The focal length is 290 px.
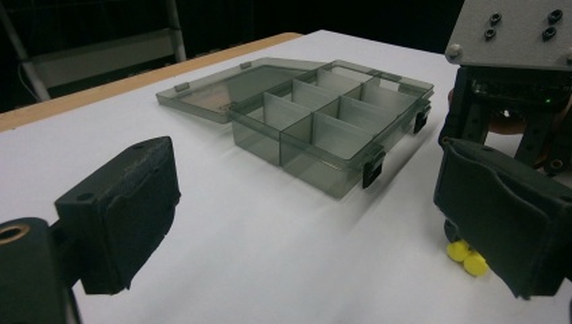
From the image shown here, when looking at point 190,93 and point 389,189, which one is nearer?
point 389,189

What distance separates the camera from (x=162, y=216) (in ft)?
0.270

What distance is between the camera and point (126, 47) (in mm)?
1531

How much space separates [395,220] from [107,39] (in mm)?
1768

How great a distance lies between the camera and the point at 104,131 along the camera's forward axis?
12.27 inches

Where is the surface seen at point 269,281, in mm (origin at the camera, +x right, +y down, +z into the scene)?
(-9, 73, 177)

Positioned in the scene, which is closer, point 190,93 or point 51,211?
point 51,211

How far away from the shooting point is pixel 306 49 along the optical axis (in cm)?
55.5

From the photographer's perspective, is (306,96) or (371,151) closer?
(371,151)

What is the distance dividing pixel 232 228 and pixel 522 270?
17.2cm

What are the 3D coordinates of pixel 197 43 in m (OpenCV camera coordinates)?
(-0.595, -0.805, 1.994)

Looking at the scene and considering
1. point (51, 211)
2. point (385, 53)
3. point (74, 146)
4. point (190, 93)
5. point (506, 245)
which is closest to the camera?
point (506, 245)

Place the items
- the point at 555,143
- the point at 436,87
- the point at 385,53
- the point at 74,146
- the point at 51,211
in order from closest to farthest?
the point at 555,143
the point at 51,211
the point at 74,146
the point at 436,87
the point at 385,53

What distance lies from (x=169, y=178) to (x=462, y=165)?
8.5 centimetres

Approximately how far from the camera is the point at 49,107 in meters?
0.387

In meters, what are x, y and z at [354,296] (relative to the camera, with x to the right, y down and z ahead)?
(0.041, 0.079, 0.171)

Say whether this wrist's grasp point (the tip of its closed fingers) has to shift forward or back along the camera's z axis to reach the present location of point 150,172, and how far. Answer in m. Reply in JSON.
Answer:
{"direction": "back", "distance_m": 0.035}

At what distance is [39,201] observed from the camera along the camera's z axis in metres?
0.227

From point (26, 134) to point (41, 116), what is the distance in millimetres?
77

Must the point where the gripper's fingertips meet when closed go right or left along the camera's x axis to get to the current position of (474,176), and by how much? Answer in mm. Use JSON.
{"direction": "right", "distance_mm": 41}

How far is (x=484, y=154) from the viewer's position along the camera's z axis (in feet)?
0.261

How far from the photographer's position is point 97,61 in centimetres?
146.1

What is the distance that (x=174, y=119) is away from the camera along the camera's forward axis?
334 mm

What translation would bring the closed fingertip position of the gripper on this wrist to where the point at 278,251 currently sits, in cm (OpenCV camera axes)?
(-1.5, 5.4, 8.3)

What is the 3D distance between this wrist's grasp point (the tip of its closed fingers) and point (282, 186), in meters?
0.137

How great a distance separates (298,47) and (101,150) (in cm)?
40.6

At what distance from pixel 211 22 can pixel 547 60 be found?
215.5 cm
